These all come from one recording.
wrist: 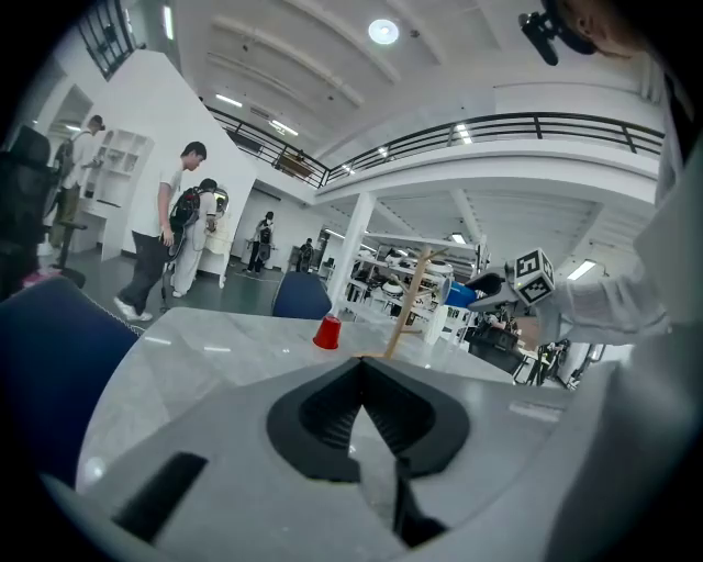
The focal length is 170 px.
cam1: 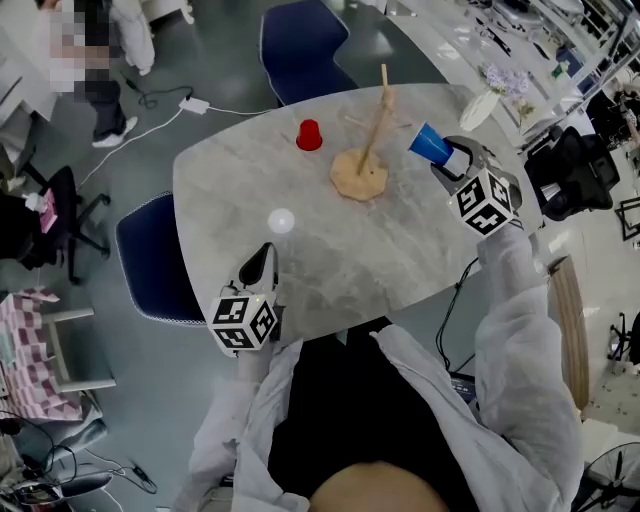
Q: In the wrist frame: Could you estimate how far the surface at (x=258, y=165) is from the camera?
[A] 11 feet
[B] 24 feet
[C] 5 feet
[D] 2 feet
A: [A]
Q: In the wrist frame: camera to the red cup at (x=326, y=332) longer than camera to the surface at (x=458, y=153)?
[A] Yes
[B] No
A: [B]
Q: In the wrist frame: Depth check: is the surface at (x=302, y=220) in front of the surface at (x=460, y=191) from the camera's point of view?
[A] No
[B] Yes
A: [A]
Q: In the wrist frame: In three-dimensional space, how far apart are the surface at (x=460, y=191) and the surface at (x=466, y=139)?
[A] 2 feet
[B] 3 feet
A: [B]
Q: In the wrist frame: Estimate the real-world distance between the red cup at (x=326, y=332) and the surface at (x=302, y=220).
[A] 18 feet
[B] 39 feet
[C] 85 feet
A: [A]
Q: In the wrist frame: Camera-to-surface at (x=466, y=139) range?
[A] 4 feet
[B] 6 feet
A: [B]
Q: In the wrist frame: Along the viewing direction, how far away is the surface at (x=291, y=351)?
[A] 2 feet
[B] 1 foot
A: [B]
